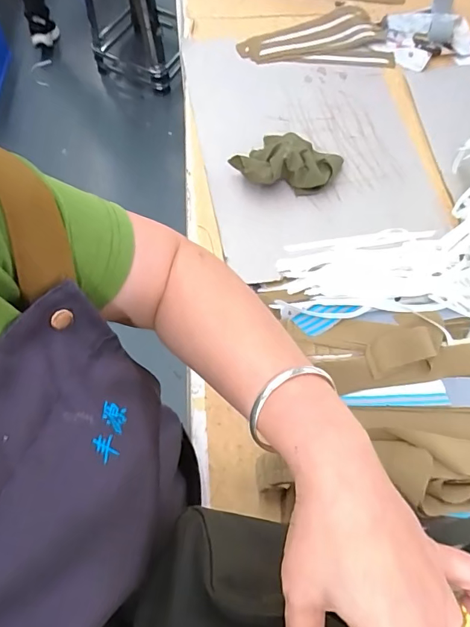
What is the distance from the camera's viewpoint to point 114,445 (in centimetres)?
24.6

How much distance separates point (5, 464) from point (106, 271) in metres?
0.12

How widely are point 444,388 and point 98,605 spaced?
469mm

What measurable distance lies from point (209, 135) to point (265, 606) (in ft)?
2.64

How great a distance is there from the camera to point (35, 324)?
22.4 centimetres

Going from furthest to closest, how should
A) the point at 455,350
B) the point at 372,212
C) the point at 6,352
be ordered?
the point at 372,212 > the point at 455,350 > the point at 6,352

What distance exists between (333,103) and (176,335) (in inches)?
25.51

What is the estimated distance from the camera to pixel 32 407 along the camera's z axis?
0.22 metres

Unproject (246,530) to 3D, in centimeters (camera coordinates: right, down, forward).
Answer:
(1.0, 18.1, 36.0)

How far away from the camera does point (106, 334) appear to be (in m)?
0.27

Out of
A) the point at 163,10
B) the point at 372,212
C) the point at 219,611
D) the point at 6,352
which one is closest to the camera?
the point at 6,352

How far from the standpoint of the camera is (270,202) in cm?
70.1

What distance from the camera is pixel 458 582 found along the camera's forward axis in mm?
231

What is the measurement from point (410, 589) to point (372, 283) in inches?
16.97

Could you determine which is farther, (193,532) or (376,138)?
(376,138)

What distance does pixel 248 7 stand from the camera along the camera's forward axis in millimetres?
876

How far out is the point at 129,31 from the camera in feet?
6.65

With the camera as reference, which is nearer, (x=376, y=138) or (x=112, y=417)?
(x=112, y=417)

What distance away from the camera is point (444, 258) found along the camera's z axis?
0.61 m

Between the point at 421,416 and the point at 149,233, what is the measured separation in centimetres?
40.3

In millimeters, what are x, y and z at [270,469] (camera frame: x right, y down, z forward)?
(42, 184, 509)

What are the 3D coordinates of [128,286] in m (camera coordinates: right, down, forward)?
(-0.072, -0.018, 0.292)

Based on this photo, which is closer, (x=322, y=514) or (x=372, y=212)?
(x=322, y=514)
